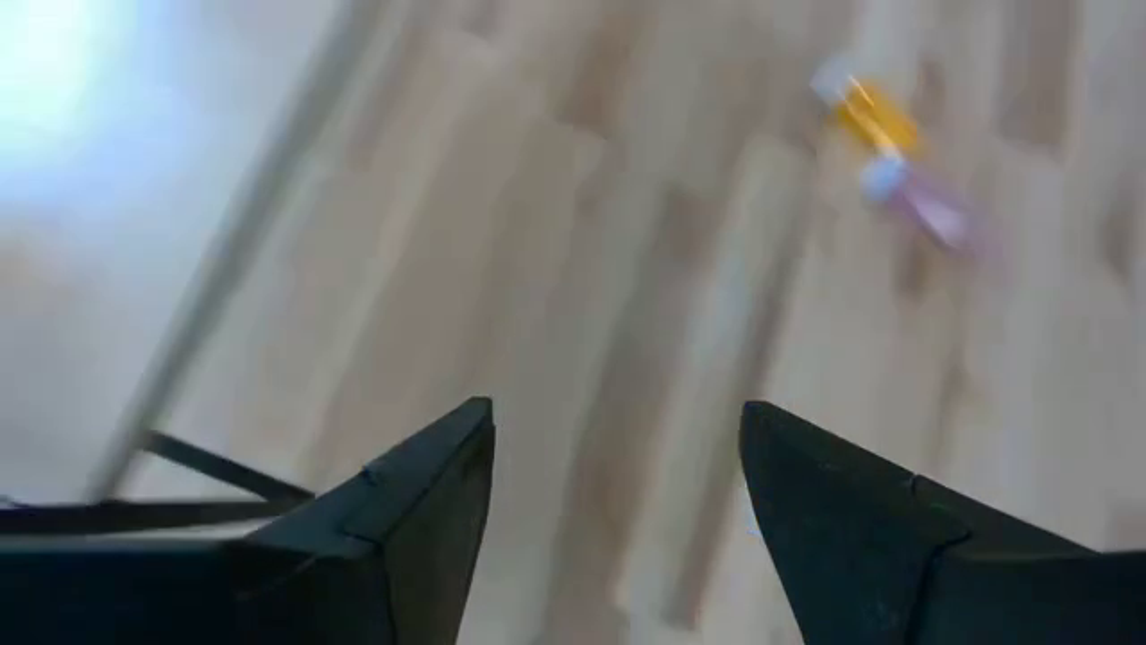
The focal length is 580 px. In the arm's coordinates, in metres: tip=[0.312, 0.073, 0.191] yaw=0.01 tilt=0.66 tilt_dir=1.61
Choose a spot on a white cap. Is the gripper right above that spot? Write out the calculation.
White cap: at (885, 171)
Where the gripper would land: (608, 482)
Gap right in the image ≈ 0.166 m
Gap up in the image ≈ 0.174 m
Image right, in the arm's axes = (cos(yaw), sin(yaw)) = (cos(0.01), sin(0.01)) = (1.000, 0.010)
Image up, in the arm's axes = (-sin(yaw), cos(yaw)) = (-0.010, 1.000)
Move = gap right · image right + gap up · image up = 0.166 · (1.000, 0.010) + 0.174 · (-0.010, 1.000) = (0.164, 0.176) m
New position = tip + move = (0.312, 0.073) + (0.164, 0.176) = (0.476, 0.249) m
Length of the move = √(0.164² + 0.176²) = 0.241 m
Lined up (within 0.02 m)? 0.241 ≥ 0.02, so no
